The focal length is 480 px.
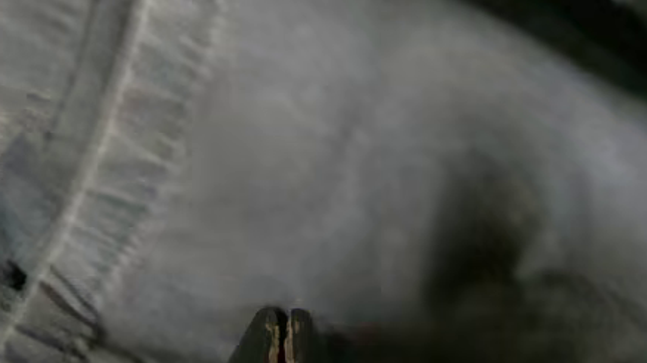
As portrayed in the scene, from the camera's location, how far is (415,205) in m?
0.112

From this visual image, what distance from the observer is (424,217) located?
112 mm

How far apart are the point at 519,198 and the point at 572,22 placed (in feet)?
0.162

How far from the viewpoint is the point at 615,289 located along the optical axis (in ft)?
0.407

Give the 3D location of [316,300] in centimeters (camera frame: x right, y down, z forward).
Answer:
(-0.2, 2.5, 10.3)

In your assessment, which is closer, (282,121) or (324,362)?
(324,362)

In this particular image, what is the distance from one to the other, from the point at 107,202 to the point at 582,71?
0.392 ft

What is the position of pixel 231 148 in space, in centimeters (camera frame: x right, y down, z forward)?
(-1.9, -0.7, 9.9)

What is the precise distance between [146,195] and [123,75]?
0.025 meters

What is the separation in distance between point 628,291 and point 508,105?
0.055m

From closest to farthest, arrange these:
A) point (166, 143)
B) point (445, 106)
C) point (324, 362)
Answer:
point (324, 362), point (166, 143), point (445, 106)

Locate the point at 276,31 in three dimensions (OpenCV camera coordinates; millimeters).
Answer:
(-10, -33, 104)

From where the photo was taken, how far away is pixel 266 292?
0.327 feet

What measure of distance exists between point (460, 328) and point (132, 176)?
0.079 meters

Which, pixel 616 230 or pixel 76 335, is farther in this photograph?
pixel 616 230

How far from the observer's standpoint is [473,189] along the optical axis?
4.58 inches

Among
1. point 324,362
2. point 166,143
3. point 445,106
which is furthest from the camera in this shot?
point 445,106

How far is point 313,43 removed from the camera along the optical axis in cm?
10.6

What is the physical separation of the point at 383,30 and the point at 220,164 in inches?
1.95

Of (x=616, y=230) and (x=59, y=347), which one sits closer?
(x=59, y=347)

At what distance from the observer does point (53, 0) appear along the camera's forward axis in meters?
0.090

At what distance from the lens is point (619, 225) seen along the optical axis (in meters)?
0.126

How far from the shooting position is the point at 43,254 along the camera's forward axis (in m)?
0.089
